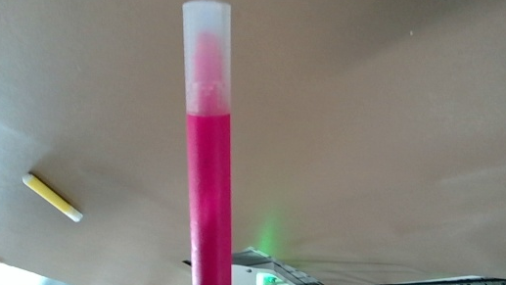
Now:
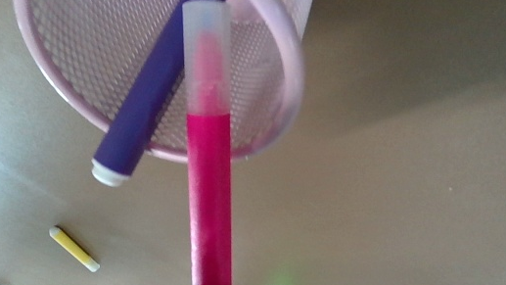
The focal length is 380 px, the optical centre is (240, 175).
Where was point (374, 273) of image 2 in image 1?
[353, 164]
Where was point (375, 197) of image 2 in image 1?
[338, 60]
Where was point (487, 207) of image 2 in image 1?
[452, 49]
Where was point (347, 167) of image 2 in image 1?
[305, 25]
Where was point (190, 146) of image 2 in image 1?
moved
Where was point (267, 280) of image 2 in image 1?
[250, 197]
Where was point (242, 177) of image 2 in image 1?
hidden
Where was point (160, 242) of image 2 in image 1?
[136, 170]
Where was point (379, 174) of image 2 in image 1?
[338, 28]
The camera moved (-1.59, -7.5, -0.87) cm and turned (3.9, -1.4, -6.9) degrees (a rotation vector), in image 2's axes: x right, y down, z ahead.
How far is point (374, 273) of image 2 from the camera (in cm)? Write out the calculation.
Match in image 1: (353, 164)
Lens distortion: small
Without the rotation = (353, 164) rotated by (-3.9, 1.4, 6.9) degrees = (362, 204)
Shift in y = 204 - 273 = -69 px
Pixels from centre = 204 - 175 = 29 px
Depth = (focal length × move down - pixels from centre × move ahead) / shift = (380 × (-7.5) - 29 × (-0.87)) / (-69) = (-2850 - (-25.23)) / (-69) = -2824.77 / (-69) = 40.9 cm
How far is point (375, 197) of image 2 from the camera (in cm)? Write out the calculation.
Match in image 1: (338, 60)
Lens distortion: small
Without the rotation = (338, 60) rotated by (-3.9, 1.4, 6.9) degrees = (358, 100)
Shift in y = 100 - 197 = -97 px
Pixels from centre = 100 - 175 = -75 px
Depth = (focal length × move down - pixels from centre × move ahead) / shift = (380 × (-7.5) - (-75) × (-0.87)) / (-97) = (-2850 - 65.25) / (-97) = -2915.25 / (-97) = 30.1 cm
